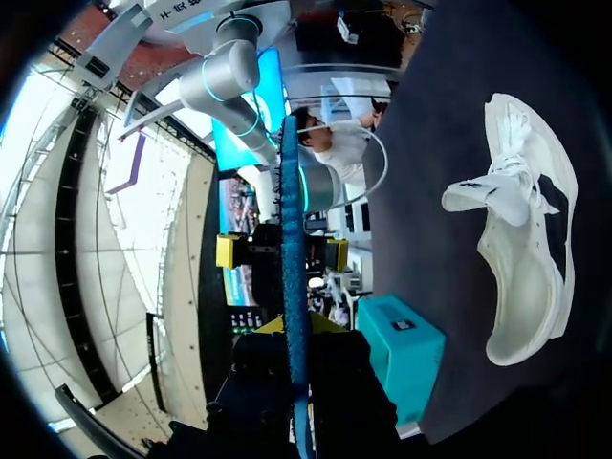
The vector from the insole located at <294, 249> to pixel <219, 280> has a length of 7.2 metres.
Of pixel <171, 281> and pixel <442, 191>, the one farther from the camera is pixel <171, 281>.
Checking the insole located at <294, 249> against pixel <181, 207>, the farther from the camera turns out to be pixel <181, 207>.
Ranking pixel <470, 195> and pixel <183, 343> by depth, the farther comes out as pixel <183, 343>.
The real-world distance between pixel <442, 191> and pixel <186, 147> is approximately 6.4 metres.
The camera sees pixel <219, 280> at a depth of 6.5 metres.
